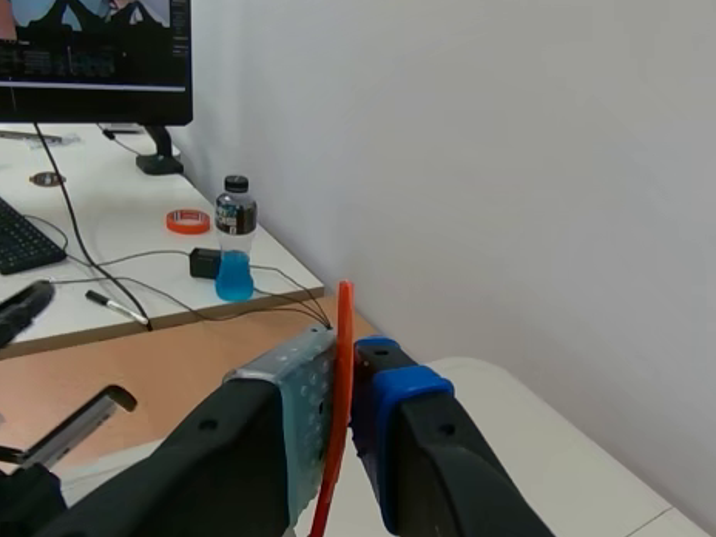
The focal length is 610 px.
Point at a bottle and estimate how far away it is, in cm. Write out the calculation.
Position in the image: (235, 206)
Edge pixels: (236, 176), (236, 300)
Span in pixels = 300 - 176 = 124 px
Actual span ≈ 22.4 cm
Depth = focal length * actual span / span in pixels = 610 * 22.4 / 124 = 110.2 cm
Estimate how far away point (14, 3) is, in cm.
109.0
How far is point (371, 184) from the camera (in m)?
1.026
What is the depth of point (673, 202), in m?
0.624
